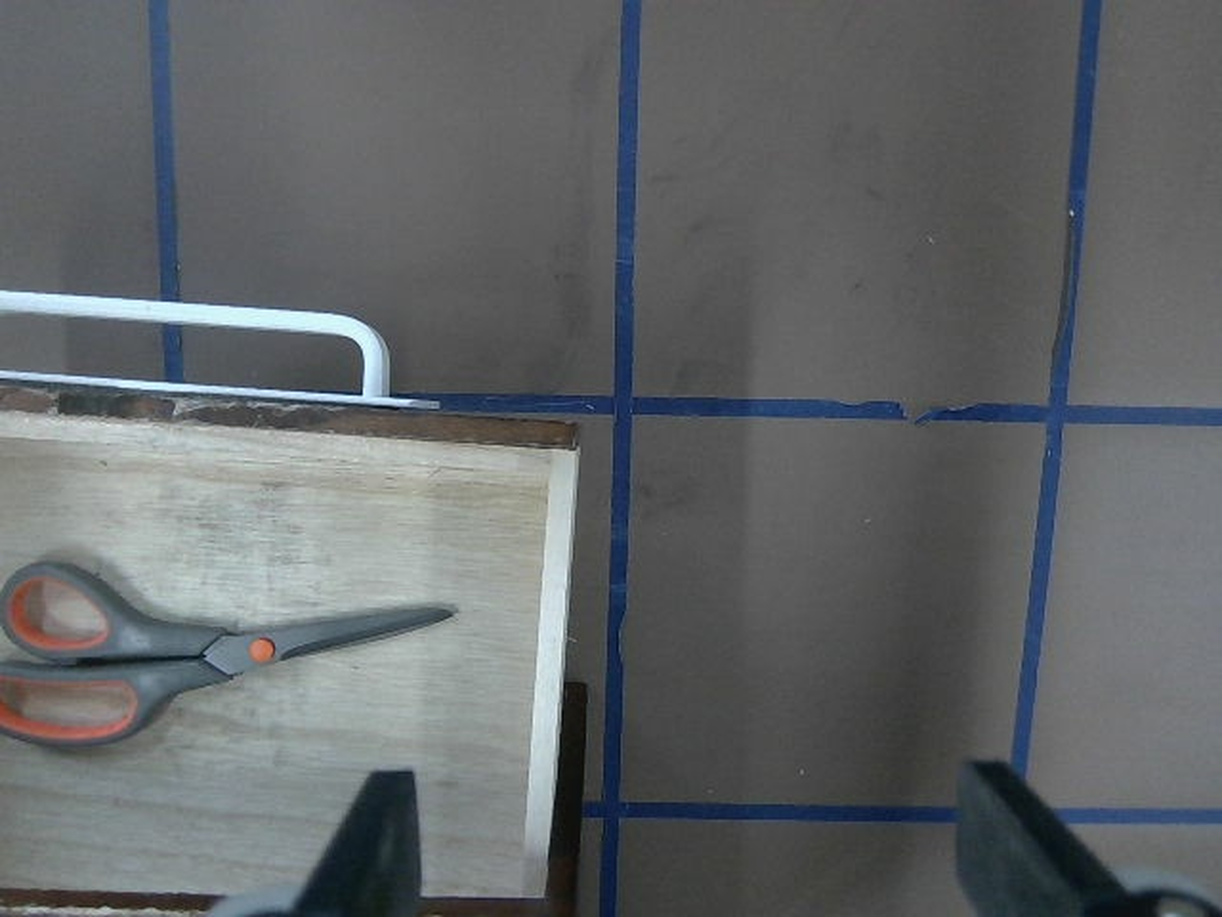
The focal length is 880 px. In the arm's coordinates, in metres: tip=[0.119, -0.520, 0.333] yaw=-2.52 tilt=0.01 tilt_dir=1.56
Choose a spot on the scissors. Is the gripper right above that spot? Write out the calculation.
Scissors: pixel (125, 663)
Spot straight below the gripper: (642, 502)
Gap right in the picture ≈ -0.217 m
Gap up in the picture ≈ -0.043 m
Picture right, in the arm's axes = (cos(yaw), sin(yaw)) = (cos(-2.52), sin(-2.52)) = (-0.813, -0.582)
Picture up, in the arm's axes = (-sin(yaw), cos(yaw)) = (0.582, -0.813)
Move = gap right × picture right + gap up × picture up = -0.217 × (-0.813, -0.582) + (-0.043) × (0.582, -0.813) = (0.151, 0.161) m
Goal = tip + move = (0.119, -0.520) + (0.151, 0.161) = (0.270, -0.359) m
Distance to move = √(0.151² + 0.161²) = 0.221 m
Lined up (within 0.02 m)? 0.221 ≥ 0.02, so no
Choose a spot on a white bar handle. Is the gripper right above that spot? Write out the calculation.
White bar handle: pixel (35, 304)
Spot straight below the gripper: (642, 502)
Gap right in the picture ≈ -0.231 m
Gap up in the picture ≈ 0.103 m
Picture right, in the arm's axes = (cos(yaw), sin(yaw)) = (cos(-2.52), sin(-2.52)) = (-0.813, -0.582)
Picture up, in the arm's axes = (-sin(yaw), cos(yaw)) = (0.582, -0.813)
Move = gap right × picture right + gap up × picture up = -0.231 × (-0.813, -0.582) + 0.103 × (0.582, -0.813) = (0.248, 0.051) m
Goal = tip + move = (0.119, -0.520) + (0.248, 0.051) = (0.367, -0.469) m
Distance to move = √(0.248² + 0.051²) = 0.253 m
Lined up (within 0.02 m)? 0.253 ≥ 0.02, so no
